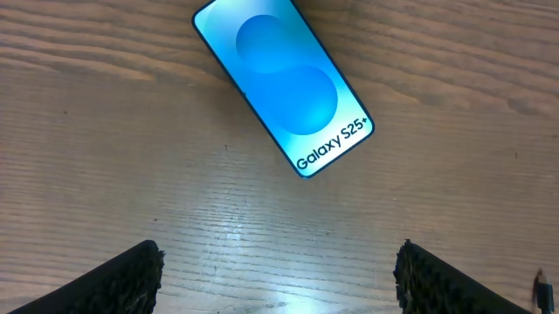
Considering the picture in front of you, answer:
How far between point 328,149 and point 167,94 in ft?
0.449

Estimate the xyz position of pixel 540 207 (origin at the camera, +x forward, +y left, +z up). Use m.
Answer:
(0.254, -0.234, -0.045)

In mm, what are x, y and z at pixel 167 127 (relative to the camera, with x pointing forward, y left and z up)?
(228, 92, 24)

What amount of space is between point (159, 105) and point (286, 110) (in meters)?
0.102

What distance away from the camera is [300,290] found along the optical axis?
247mm

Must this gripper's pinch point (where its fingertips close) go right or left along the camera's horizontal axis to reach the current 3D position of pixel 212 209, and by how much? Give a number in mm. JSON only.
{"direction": "left", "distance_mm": 56}

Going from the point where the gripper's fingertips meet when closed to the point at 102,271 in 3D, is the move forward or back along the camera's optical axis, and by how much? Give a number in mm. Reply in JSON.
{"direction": "back", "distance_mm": 27}

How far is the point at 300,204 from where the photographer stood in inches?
9.46

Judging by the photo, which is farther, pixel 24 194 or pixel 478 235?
pixel 478 235

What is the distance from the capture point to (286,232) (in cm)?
24.2

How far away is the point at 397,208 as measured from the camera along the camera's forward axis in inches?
9.68

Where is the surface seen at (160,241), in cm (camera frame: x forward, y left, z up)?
(23.5, 10.1, -7.0)

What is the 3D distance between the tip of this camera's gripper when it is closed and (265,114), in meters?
0.146

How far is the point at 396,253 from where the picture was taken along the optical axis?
0.249 metres

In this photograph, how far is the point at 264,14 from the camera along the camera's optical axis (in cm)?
21.7

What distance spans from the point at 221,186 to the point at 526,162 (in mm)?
269

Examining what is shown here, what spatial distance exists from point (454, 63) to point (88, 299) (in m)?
0.282

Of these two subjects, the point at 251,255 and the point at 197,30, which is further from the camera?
the point at 251,255

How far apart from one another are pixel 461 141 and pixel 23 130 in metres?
0.361

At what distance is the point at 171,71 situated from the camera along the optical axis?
0.225m

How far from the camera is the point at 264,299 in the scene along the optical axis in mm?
245

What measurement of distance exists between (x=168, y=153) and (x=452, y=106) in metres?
0.242

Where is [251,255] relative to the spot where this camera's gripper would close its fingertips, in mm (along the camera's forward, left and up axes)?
(146, 25, -50)

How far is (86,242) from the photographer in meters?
0.232
